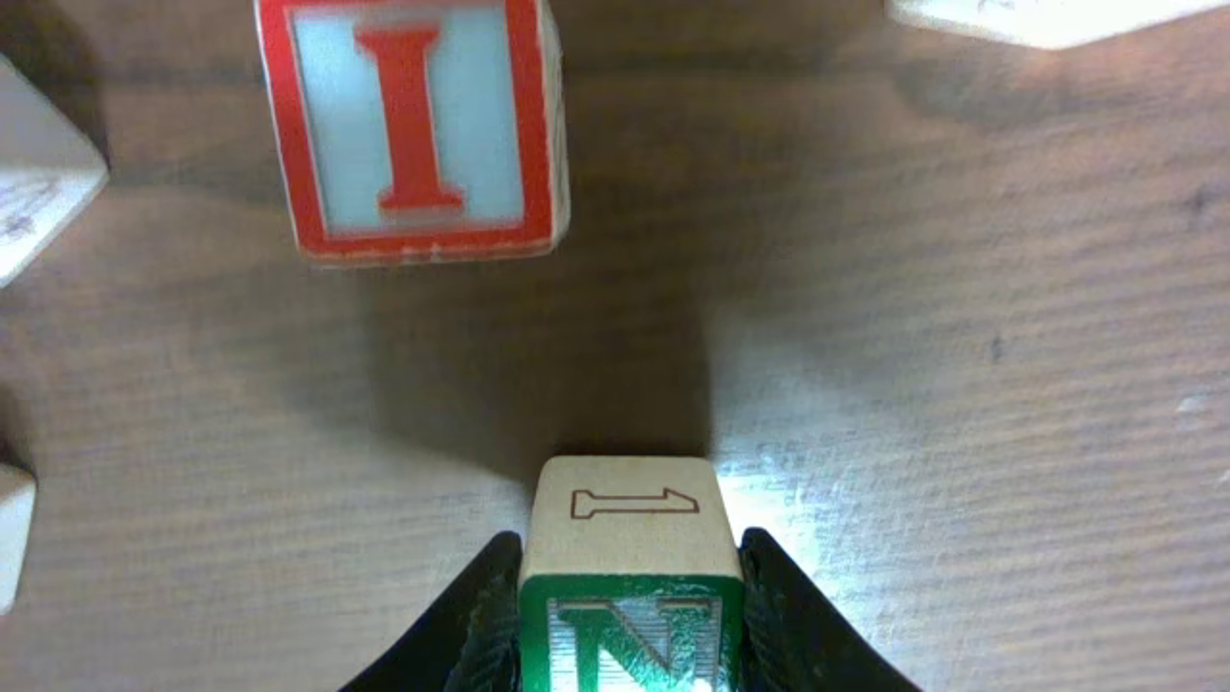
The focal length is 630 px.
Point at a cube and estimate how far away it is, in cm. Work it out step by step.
Position in the image: (629, 596)
Opposite edges: (521, 574), (740, 574)
Apparent span = 740 - 521 = 219 px
Real span ≈ 2.8 cm
Depth = focal length × real span / apparent span = 630 × 2.8 / 219 = 8.1 cm
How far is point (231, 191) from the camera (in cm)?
9.7
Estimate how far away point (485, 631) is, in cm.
7.1
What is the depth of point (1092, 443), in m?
0.112
